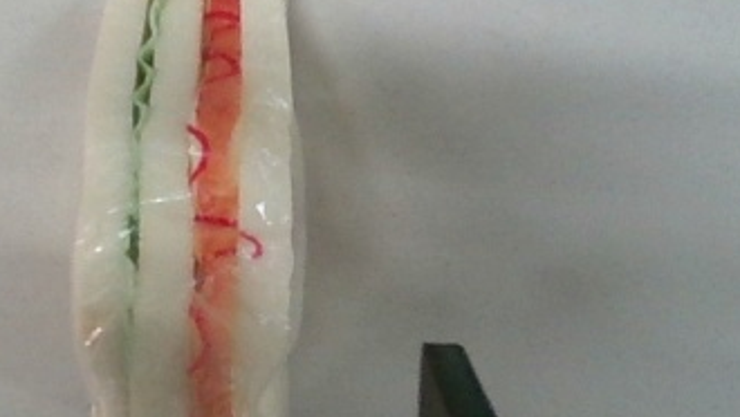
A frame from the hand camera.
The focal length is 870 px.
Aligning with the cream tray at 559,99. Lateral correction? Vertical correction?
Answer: 9.5 cm to the right and 3.4 cm up
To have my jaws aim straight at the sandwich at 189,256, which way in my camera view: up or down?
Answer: up
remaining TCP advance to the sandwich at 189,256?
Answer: 2.5 cm
